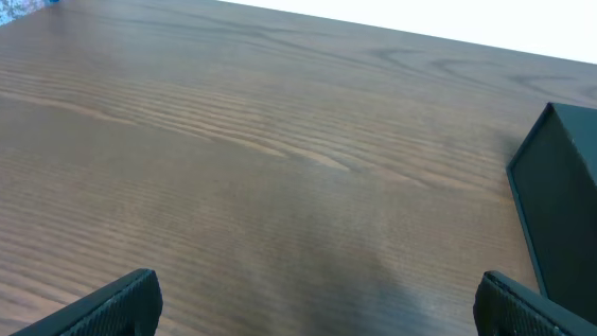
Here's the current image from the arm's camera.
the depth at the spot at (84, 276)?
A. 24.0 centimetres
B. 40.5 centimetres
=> A
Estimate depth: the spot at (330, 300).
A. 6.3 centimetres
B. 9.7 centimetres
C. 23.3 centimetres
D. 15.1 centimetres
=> C
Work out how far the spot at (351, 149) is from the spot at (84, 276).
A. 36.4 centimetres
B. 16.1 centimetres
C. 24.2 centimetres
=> C
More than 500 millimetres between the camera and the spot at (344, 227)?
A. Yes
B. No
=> B
